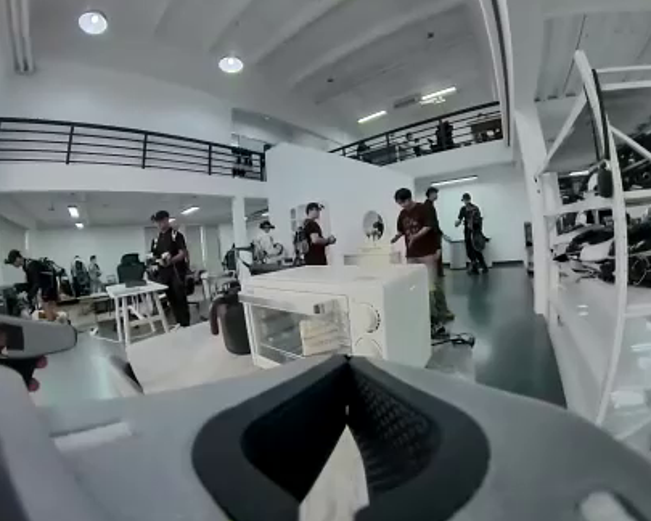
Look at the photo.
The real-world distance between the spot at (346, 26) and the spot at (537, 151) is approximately 4.6 m.
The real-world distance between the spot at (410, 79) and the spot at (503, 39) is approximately 5.0 m.
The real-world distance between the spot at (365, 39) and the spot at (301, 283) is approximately 6.0 m.
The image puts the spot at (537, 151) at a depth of 1.9 m.
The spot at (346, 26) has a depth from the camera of 3.7 m.
